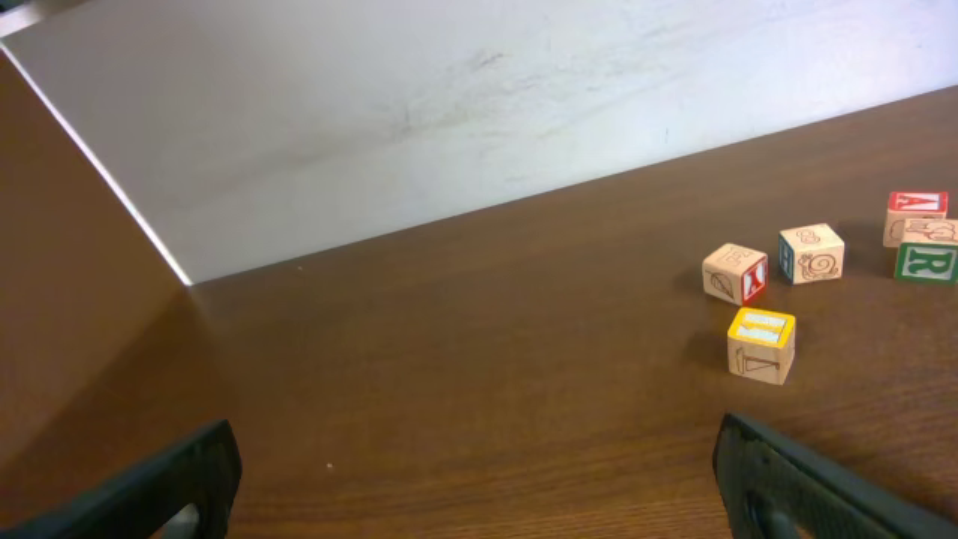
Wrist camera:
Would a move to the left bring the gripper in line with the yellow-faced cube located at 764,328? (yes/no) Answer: No.
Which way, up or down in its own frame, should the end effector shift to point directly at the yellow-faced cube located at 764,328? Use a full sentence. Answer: In the gripper's frame, the vertical direction toward the yellow-faced cube located at 764,328 is down.
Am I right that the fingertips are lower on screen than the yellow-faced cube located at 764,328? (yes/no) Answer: Yes.
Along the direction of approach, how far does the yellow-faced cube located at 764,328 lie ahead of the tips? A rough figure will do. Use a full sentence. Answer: The yellow-faced cube located at 764,328 lies ahead of the gripper tips, along the gripper axis, by 7 in.
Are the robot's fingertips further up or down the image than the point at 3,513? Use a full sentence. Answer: In the image, the robot's fingertips appear further up.
